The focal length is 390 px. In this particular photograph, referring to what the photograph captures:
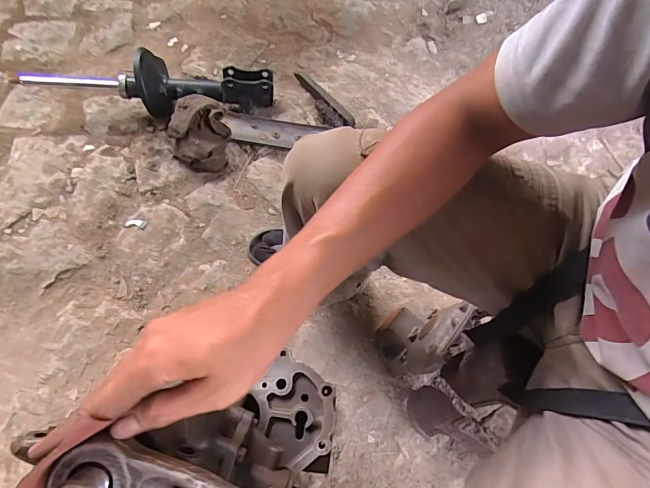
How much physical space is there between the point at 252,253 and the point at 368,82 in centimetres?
63.0

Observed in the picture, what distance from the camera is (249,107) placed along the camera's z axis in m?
1.04

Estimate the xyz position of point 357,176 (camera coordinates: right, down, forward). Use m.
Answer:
(0.025, -0.053, 0.310)

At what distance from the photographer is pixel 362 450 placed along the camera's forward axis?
2.340 feet

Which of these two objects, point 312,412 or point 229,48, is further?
point 229,48

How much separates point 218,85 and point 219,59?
14.7 cm

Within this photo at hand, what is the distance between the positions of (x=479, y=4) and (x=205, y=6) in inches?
33.32

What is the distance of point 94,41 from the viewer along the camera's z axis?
111.4 cm

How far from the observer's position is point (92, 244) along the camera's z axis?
861 mm

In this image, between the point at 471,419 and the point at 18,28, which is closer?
the point at 471,419

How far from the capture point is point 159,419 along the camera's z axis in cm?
22.8

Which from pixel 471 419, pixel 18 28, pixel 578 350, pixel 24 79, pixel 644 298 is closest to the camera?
pixel 644 298

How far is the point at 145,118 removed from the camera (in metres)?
1.01

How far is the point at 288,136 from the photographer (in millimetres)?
978

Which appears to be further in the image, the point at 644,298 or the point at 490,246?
the point at 490,246

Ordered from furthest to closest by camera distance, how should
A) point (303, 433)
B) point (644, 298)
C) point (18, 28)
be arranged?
point (18, 28)
point (303, 433)
point (644, 298)

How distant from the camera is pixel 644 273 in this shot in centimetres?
28.4

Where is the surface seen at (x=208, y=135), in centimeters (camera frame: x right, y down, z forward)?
(-27.0, -25.3, 91.6)

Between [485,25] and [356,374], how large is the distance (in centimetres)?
111.4

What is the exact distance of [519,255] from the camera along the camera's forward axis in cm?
38.8

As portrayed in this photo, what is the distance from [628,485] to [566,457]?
46mm

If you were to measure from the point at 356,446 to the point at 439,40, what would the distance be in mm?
1131

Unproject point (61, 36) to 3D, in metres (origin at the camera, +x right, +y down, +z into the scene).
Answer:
(-0.744, -0.587, 1.114)
